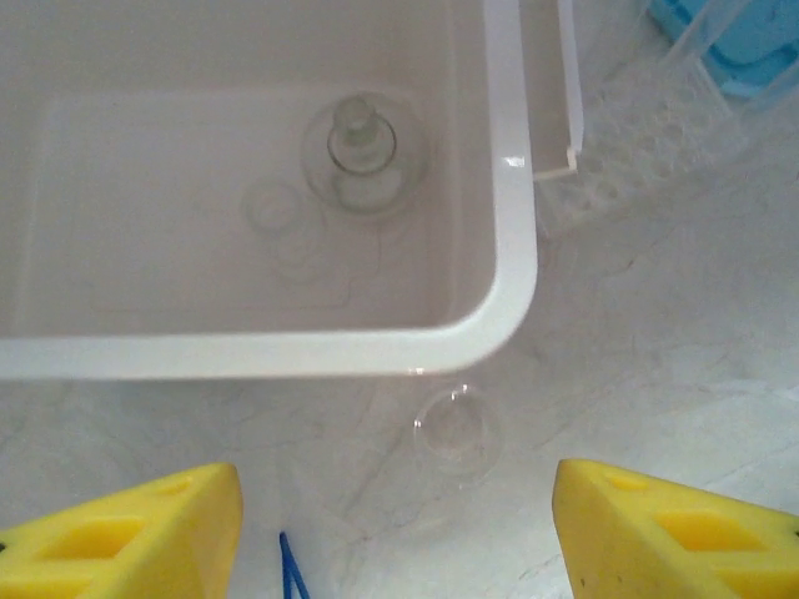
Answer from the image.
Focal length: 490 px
Measured sideways from the fingers, the position of the translucent box near (512, 237) is 3.7 centimeters right.
Relative to the camera, the translucent box near (512, 237) sits at a depth of 15.3 centimeters.
Pointing the TCP at the translucent box near (512, 237) means moving it in the image up.
